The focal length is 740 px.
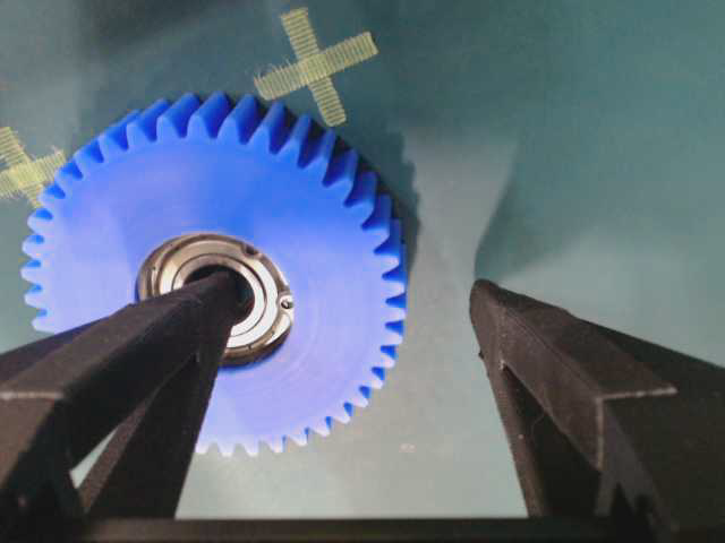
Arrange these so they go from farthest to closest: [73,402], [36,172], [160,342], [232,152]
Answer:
[36,172] > [232,152] > [160,342] > [73,402]

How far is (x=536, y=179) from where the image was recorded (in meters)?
0.161

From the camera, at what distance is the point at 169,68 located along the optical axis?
15.6 centimetres

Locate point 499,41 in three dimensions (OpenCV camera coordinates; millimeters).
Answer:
(28, -49, 148)

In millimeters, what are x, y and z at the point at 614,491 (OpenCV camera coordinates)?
(34, 28, 98)

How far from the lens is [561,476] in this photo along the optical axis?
4.72 inches

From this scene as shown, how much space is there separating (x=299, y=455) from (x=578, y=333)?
0.106 meters

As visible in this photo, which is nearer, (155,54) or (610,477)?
(610,477)

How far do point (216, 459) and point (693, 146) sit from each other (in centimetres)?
14.4

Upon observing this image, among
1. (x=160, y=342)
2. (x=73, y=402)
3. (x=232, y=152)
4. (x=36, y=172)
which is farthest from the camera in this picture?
(x=36, y=172)

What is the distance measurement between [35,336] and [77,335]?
0.086 meters

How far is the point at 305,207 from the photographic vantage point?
14.8cm

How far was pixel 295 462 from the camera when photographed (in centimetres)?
20.3

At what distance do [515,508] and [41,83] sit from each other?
0.162m

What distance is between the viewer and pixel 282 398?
0.560 ft

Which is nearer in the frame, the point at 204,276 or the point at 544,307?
the point at 544,307

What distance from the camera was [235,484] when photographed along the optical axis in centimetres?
20.9

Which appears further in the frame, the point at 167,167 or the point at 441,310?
the point at 441,310

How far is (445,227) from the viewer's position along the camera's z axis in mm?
168

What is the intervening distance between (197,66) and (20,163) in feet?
0.161

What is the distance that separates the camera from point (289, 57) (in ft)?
0.502

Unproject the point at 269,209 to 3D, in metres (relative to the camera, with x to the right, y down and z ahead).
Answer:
(-0.018, -0.015, 0.149)

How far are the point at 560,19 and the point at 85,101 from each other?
10.1 cm
